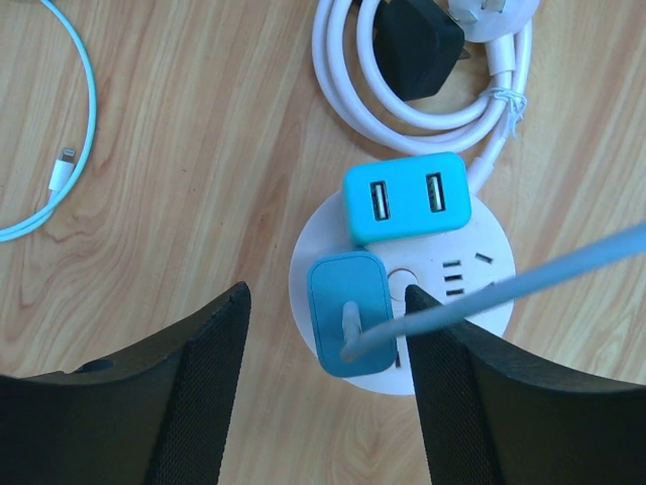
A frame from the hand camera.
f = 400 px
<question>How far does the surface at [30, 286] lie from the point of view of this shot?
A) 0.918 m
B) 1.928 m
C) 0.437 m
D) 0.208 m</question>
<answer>D</answer>
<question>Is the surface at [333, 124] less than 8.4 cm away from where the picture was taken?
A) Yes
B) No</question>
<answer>B</answer>
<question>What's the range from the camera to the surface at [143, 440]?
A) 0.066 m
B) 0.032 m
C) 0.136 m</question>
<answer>A</answer>
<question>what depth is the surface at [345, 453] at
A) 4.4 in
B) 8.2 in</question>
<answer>B</answer>
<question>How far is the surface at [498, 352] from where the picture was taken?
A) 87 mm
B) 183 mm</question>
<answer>A</answer>
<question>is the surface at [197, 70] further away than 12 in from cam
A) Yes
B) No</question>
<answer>B</answer>
